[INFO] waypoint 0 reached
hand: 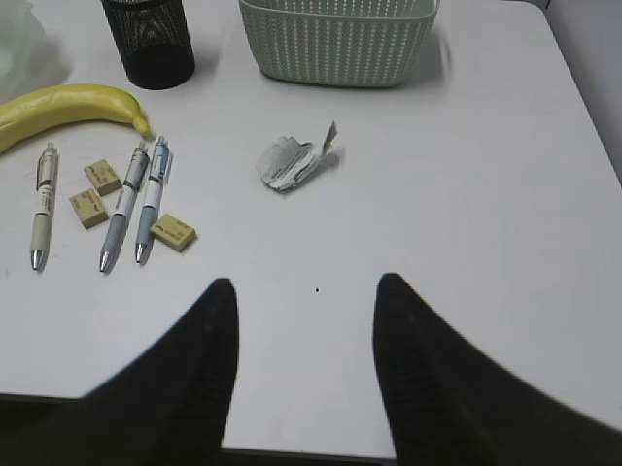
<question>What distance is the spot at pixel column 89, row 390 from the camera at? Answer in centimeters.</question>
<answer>32.1 cm</answer>
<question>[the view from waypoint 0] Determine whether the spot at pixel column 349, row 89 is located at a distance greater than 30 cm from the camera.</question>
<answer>yes</answer>
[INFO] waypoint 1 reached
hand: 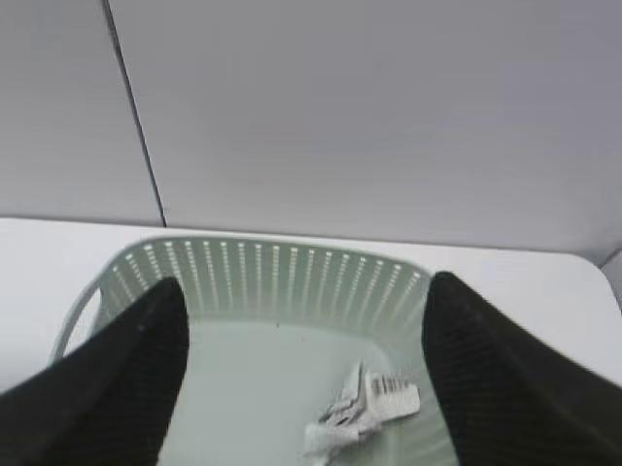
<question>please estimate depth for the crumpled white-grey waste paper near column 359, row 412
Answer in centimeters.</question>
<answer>27.8 cm</answer>
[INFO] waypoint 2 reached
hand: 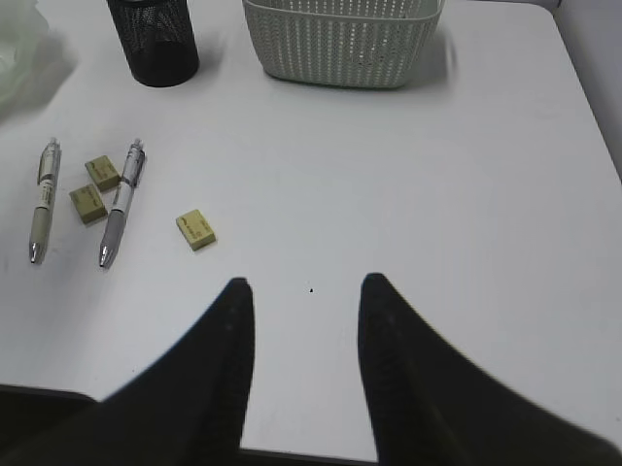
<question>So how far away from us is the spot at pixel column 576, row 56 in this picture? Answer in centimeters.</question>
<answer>56.7 cm</answer>
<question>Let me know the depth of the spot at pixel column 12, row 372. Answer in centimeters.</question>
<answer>32.9 cm</answer>
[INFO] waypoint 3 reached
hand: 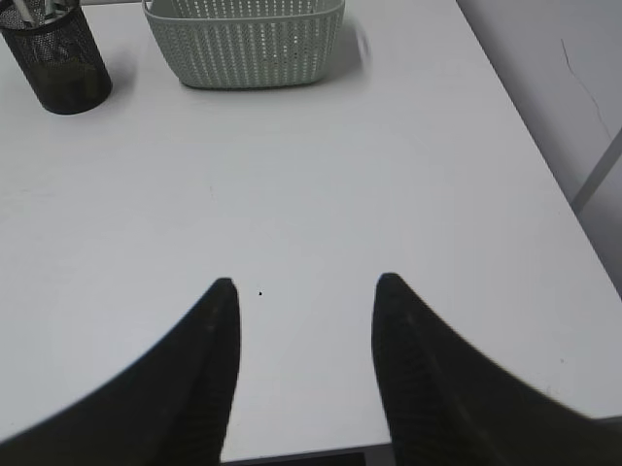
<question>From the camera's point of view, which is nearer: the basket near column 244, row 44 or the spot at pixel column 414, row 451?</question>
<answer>the spot at pixel column 414, row 451</answer>
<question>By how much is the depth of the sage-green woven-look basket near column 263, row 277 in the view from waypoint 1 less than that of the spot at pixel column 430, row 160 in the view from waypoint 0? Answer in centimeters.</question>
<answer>13.7 cm</answer>
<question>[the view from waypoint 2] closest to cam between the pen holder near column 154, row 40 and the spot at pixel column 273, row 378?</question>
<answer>the spot at pixel column 273, row 378</answer>
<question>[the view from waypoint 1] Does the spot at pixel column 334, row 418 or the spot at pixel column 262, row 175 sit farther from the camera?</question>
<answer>the spot at pixel column 262, row 175</answer>
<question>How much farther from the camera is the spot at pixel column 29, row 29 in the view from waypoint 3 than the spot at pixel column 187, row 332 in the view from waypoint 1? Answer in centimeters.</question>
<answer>30.8 cm</answer>
